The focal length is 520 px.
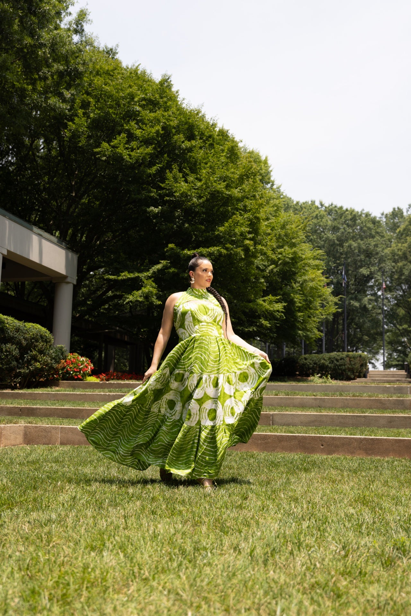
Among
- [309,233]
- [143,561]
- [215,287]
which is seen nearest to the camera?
[143,561]

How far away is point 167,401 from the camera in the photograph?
5.33 metres

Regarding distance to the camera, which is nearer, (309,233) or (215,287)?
(215,287)

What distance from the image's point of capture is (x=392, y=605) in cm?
210

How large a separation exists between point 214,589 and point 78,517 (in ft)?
4.92

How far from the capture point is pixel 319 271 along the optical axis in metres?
37.2

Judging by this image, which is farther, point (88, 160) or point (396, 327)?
point (396, 327)

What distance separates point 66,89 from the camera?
23.6m

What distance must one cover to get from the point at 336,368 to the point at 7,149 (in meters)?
20.3

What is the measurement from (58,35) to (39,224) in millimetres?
12356

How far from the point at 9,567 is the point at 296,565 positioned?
1346 millimetres

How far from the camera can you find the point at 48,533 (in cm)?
302

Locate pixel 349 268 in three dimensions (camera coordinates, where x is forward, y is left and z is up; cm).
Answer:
(6147, -1692, 463)

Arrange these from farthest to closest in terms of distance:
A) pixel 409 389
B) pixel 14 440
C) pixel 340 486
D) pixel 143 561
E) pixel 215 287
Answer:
pixel 215 287
pixel 409 389
pixel 14 440
pixel 340 486
pixel 143 561

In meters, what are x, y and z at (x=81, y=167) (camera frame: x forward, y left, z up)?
(25.86, 6.14, 6.92)

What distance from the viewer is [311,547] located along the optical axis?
283 cm

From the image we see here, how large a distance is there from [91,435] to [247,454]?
2.94 m

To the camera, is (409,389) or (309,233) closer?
(409,389)

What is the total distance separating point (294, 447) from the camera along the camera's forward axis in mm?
7711

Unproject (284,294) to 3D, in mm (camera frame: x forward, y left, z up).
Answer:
(30062, -4519, 773)

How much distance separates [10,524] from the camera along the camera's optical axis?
3.24 meters

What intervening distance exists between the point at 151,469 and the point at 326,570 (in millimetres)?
4097

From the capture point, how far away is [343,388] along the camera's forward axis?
17094 mm
